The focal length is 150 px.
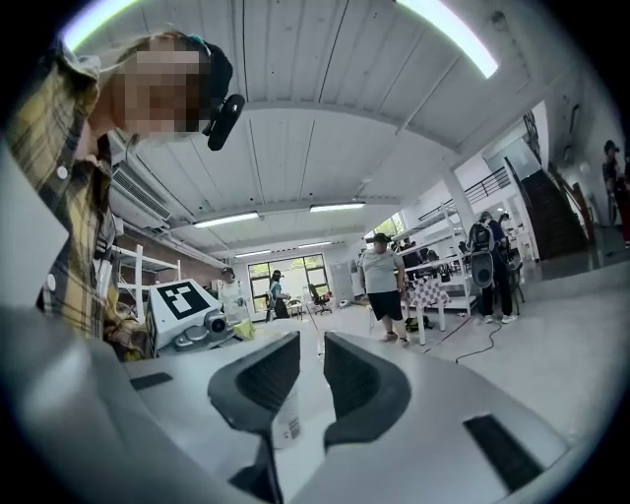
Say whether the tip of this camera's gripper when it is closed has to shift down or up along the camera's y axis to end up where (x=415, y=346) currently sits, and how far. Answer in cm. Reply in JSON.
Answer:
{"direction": "down", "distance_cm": 110.1}

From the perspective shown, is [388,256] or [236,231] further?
[236,231]

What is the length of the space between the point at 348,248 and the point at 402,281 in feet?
11.985

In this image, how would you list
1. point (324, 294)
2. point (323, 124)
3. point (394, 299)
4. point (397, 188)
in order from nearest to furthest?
point (323, 124) → point (394, 299) → point (397, 188) → point (324, 294)

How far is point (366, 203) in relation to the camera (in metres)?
3.265

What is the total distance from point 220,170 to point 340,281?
4998 millimetres

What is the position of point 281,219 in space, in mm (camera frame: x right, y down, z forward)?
(-822, -960, 3503)

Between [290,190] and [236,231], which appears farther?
[236,231]

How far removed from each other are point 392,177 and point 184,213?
412.3 centimetres

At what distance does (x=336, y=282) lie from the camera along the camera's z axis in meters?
5.608

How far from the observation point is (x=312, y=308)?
5291mm

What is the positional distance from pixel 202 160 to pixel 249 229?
2.333 metres

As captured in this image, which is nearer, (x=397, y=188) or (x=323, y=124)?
(x=323, y=124)

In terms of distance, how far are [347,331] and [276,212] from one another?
281.8 centimetres

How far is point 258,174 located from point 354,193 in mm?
2039

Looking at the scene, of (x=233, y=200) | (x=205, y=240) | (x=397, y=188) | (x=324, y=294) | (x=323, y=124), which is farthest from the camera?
(x=324, y=294)

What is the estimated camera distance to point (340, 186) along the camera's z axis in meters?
2.734

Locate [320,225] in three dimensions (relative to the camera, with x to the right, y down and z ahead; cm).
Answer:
(16.5, -96.9, 435.8)

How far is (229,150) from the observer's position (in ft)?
4.760

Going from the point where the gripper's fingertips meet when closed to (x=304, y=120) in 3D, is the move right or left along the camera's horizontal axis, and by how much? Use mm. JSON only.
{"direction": "left", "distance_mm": 107}

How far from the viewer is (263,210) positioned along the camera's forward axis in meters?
2.758

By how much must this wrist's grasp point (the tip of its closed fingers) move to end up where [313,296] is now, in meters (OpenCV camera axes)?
(-0.041, 1.324, 5.146)

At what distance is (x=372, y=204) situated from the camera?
3297 mm

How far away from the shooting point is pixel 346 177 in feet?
8.152

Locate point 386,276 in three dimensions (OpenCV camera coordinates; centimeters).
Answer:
(97.5, 24.0, 191.2)

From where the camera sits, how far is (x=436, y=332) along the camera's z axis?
5.528ft

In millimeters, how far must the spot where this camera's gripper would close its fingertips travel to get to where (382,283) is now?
2058
